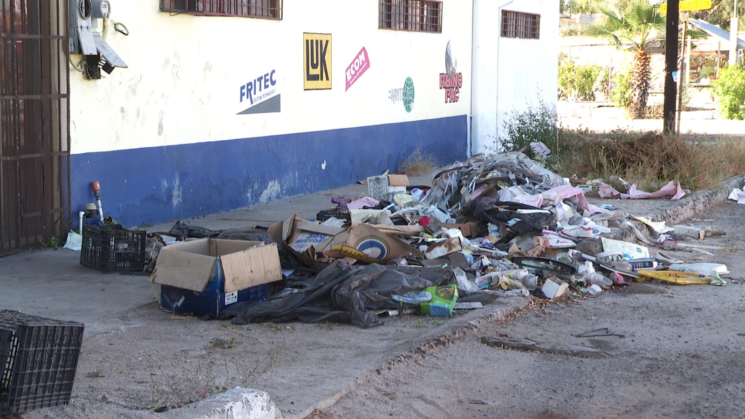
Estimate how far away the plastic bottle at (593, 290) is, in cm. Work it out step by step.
Edge pixels: (580, 290), (602, 289)
Physical size ≈ 19.0 cm
Size in the image = √((602 − 580)² + (290 − 289)²) = 22 px
Focal length ≈ 830 px
Depth = focal length × physical size / size in the image = 830 × 19.0 / 22 = 716.8 cm
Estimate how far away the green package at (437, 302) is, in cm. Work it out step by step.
Edge pixels: (420, 303), (455, 303)
Physical size ≈ 26.5 cm
Size in the image = 455 − 420 = 35 px
Depth = focal length × physical size / size in the image = 830 × 26.5 / 35 = 628.4 cm
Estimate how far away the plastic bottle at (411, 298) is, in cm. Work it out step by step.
Edge pixels: (391, 298), (431, 295)
Physical size ≈ 29.9 cm
Size in the image = √((431 − 391)² + (298 − 295)²) = 40 px
Depth = focal length × physical size / size in the image = 830 × 29.9 / 40 = 620.4 cm
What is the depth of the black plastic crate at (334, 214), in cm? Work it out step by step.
Edge pixels: (316, 216), (350, 216)
Physical size ≈ 38.4 cm
Size in the image = 350 − 316 = 34 px
Depth = focal length × physical size / size in the image = 830 × 38.4 / 34 = 937.4 cm
